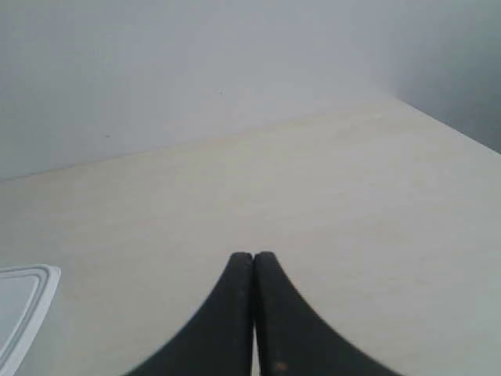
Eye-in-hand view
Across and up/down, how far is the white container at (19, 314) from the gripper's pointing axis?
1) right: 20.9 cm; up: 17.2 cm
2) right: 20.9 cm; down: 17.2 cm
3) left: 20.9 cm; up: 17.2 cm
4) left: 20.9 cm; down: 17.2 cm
4) left: 20.9 cm; down: 17.2 cm
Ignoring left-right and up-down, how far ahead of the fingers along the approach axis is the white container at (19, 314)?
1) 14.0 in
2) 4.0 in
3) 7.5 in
3) 7.5 in
